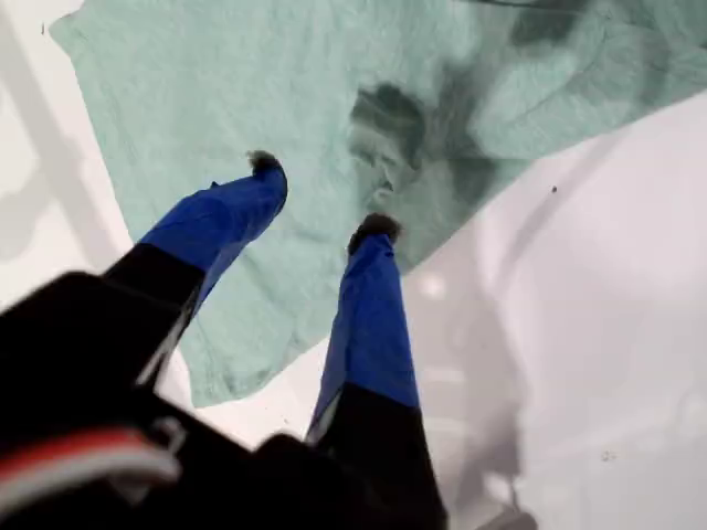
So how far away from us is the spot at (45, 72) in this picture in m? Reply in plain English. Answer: Seen from the camera, the spot at (45, 72) lies at a depth of 0.349 m.
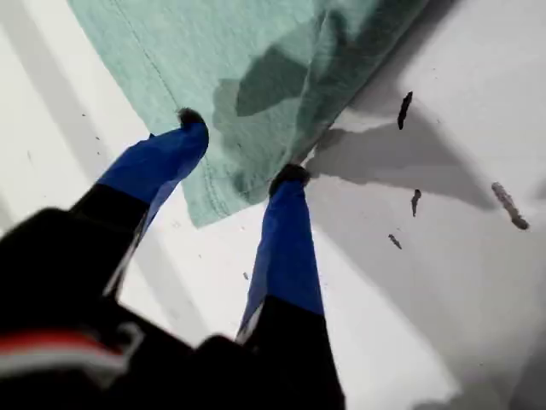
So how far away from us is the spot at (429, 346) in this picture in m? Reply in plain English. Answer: Seen from the camera, the spot at (429, 346) lies at a depth of 0.159 m.
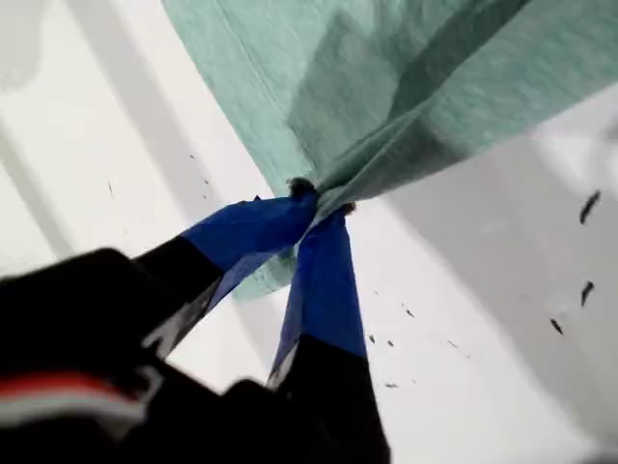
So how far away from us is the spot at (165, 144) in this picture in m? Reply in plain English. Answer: Seen from the camera, the spot at (165, 144) lies at a depth of 0.233 m.
